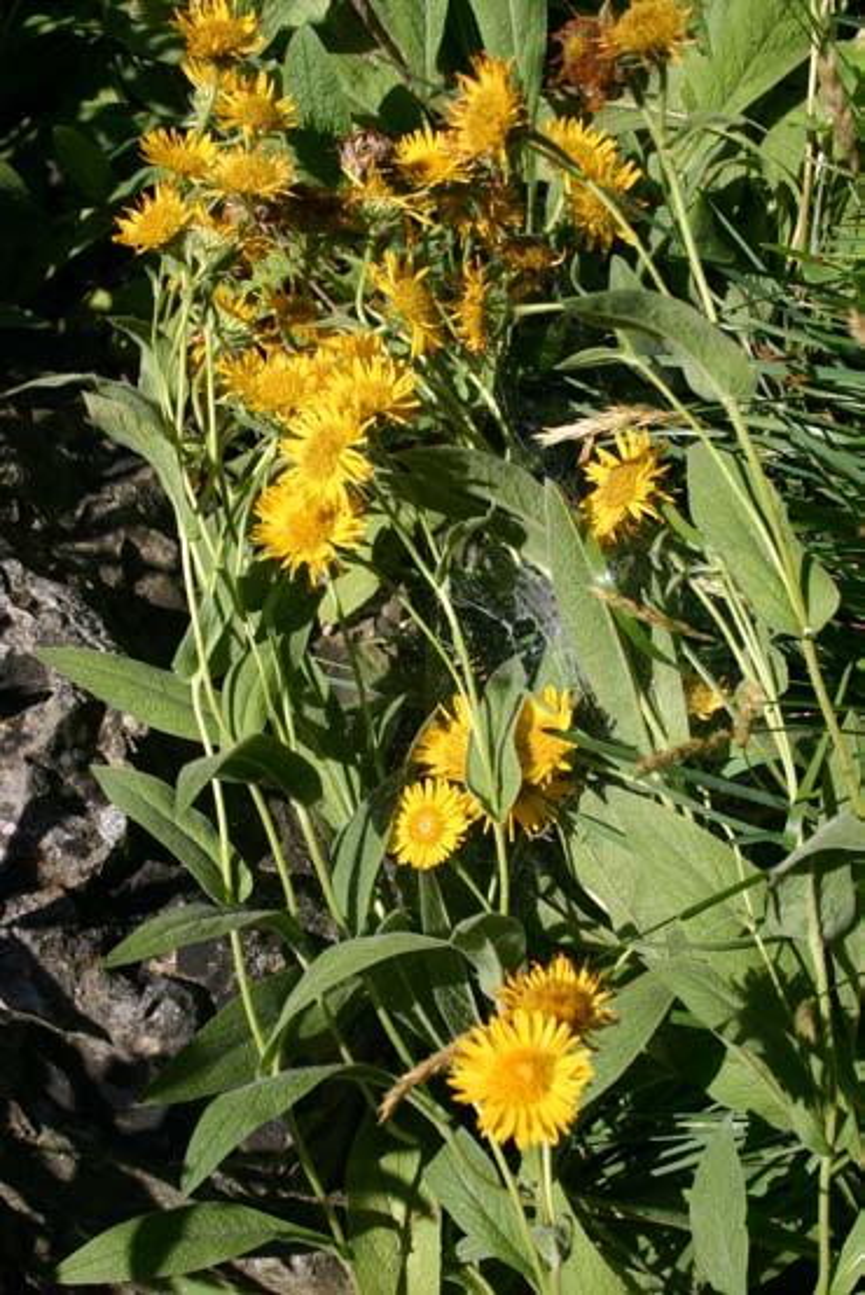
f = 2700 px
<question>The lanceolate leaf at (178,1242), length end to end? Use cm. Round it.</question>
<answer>8</answer>
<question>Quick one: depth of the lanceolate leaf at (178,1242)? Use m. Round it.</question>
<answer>0.77</answer>
